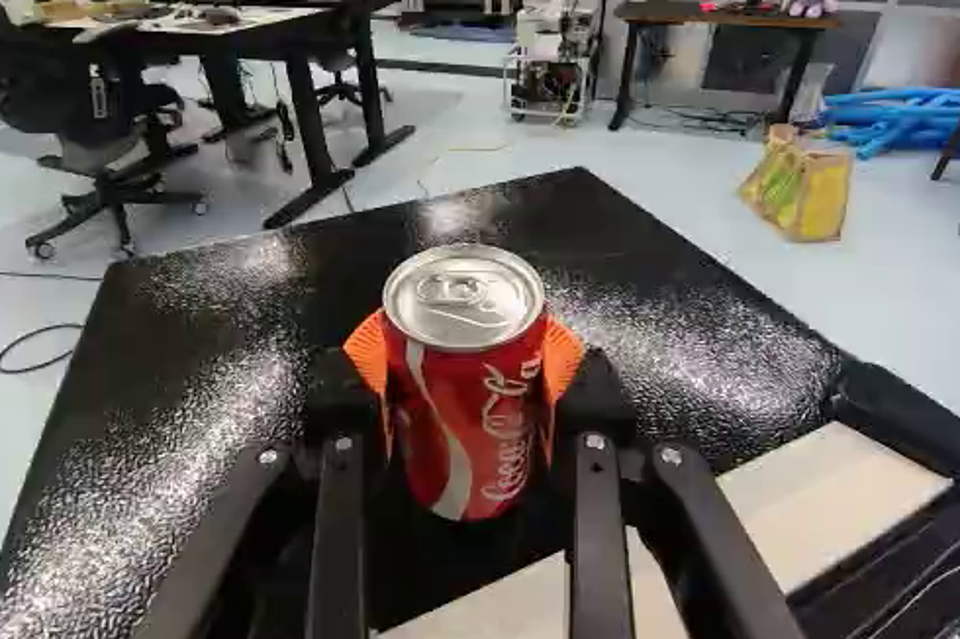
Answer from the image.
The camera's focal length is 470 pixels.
i need the depth for the office chair 5 ft.
Tell me the distance between the camera and the yellow bag. 6 ft.
When you look at this picture and think about how far things are from the camera, which would you say is nearer, the desk or the pale strip? The pale strip.
check: width of the yellow bag < 3 ft? Answer yes or no. Yes.
